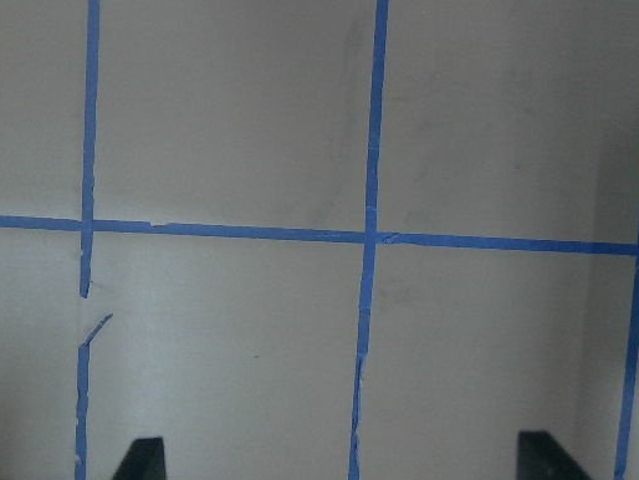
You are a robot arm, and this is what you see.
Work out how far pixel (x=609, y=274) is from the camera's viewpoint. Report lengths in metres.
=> 0.51
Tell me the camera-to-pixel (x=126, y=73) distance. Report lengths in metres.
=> 0.48
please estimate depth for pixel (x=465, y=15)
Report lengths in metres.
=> 0.49
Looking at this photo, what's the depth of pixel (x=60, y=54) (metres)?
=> 0.48
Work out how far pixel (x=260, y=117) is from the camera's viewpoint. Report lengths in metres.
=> 0.49
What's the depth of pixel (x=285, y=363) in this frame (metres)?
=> 0.51
